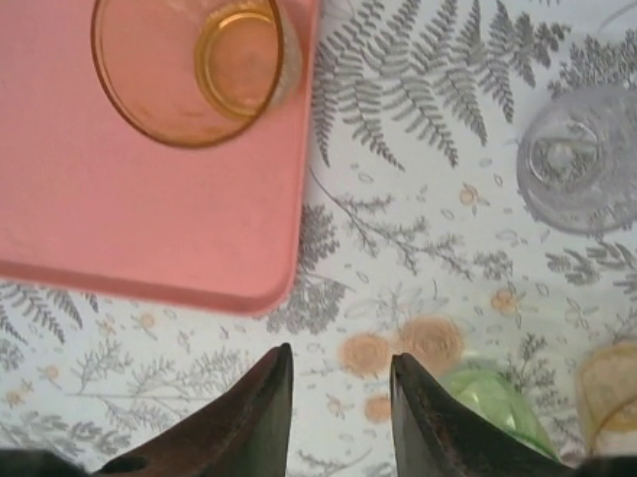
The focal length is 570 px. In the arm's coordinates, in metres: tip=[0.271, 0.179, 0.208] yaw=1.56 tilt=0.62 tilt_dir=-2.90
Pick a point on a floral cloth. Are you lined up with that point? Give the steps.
Floral cloth: at (452, 39)
Where the gripper would land if it went straight down: (404, 235)
Gap right in the image ≈ 0.023 m
Gap up in the image ≈ 0.107 m
Image right, in the arm's axes = (cos(yaw), sin(yaw)) = (cos(1.56), sin(1.56)) = (0.011, 1.000)
Image up, in the arm's axes = (-sin(yaw), cos(yaw)) = (-1.000, 0.011)
Move = gap right * image right + gap up * image up = 0.023 * (0.011, 1.000) + 0.107 * (-1.000, 0.011) = (-0.107, 0.024) m
New position = tip + move = (0.271, 0.179) + (-0.107, 0.024) = (0.164, 0.203) m
Length of the move = sqrt((-0.107)^2 + 0.024^2) = 0.110 m
Lined up (within 0.02 m)? 0.110 >= 0.02, so no
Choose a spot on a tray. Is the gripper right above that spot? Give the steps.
Tray: at (23, 179)
Where the gripper would land if it went straight down: (404, 235)
Gap right in the image ≈ -0.241 m
Gap up in the image ≈ 0.029 m
Image right, in the arm's axes = (cos(yaw), sin(yaw)) = (cos(1.56), sin(1.56)) = (0.011, 1.000)
Image up, in the arm's axes = (-sin(yaw), cos(yaw)) = (-1.000, 0.011)
Move = gap right * image right + gap up * image up = -0.241 * (0.011, 1.000) + 0.029 * (-1.000, 0.011) = (-0.032, -0.241) m
New position = tip + move = (0.271, 0.179) + (-0.032, -0.241) = (0.239, -0.062) m
Length of the move = sqrt((-0.032)^2 + (-0.241)^2) = 0.243 m
Lined up (within 0.02 m)? 0.243 >= 0.02, so no
